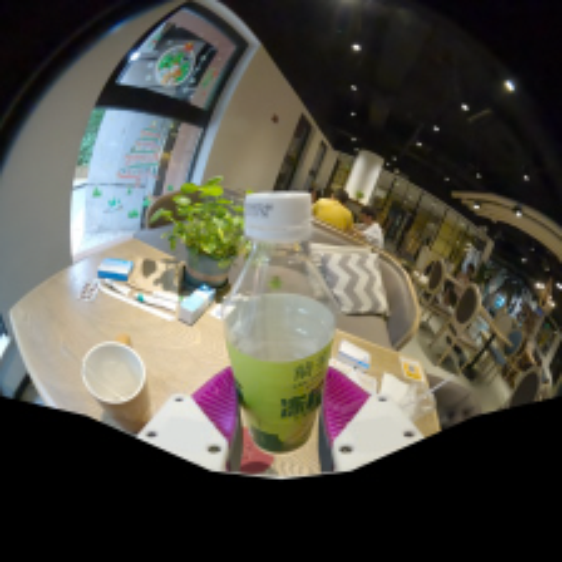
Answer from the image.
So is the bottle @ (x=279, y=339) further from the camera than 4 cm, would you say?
Yes
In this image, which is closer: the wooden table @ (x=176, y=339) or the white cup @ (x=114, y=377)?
The white cup
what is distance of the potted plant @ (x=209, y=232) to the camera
50 cm
